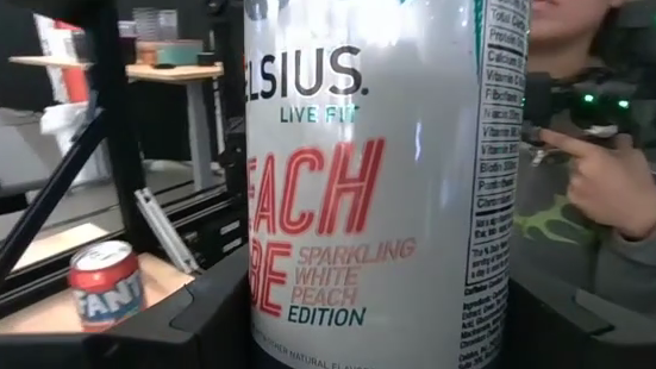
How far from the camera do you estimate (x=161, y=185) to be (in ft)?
10.327

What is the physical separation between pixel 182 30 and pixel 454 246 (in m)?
2.951

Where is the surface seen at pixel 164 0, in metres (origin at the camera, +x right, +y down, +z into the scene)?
(-1.105, -1.246, 2.612)

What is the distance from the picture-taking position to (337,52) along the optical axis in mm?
61

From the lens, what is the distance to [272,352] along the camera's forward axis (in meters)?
0.073

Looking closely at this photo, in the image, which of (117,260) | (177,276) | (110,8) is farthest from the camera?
(177,276)

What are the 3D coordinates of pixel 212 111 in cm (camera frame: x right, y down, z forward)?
(-75.6, -47.9, 253.2)

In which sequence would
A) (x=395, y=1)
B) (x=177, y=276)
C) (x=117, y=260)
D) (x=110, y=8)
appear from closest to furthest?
(x=395, y=1) → (x=117, y=260) → (x=110, y=8) → (x=177, y=276)

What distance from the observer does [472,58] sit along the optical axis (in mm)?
61

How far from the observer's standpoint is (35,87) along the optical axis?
413.4 centimetres

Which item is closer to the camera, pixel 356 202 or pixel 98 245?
pixel 356 202

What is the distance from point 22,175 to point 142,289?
1.759 feet

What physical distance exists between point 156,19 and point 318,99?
282.8 centimetres

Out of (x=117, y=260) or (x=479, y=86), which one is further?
(x=117, y=260)

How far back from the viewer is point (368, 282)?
0.211ft

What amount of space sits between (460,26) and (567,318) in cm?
5.1

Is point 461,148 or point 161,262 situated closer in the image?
point 461,148

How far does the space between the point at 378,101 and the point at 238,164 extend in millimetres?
752

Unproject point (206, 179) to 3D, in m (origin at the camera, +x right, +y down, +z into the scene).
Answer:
(-0.790, -0.035, 2.514)

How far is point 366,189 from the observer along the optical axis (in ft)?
0.205

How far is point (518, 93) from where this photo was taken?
0.068 meters

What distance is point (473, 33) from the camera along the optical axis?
60mm

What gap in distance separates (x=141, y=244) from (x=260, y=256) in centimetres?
62.6
